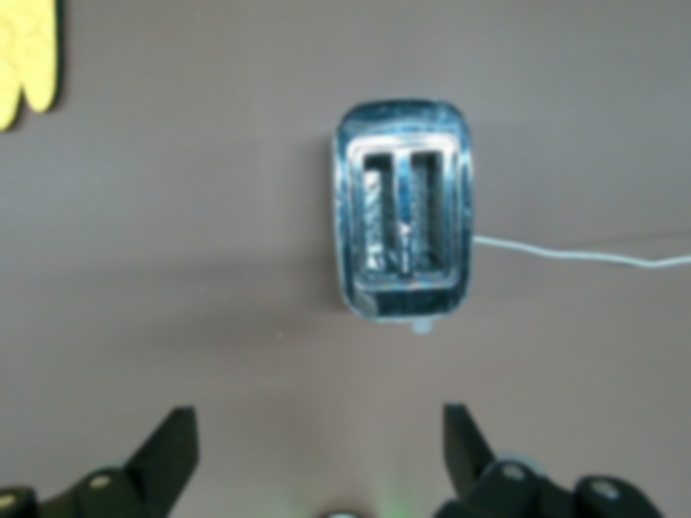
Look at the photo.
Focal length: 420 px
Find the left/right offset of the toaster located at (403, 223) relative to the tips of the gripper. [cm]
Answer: right: 7.5
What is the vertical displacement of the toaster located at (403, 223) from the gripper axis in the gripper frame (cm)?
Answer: up: 6.5
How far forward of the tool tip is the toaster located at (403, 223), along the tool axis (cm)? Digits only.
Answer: 31.3
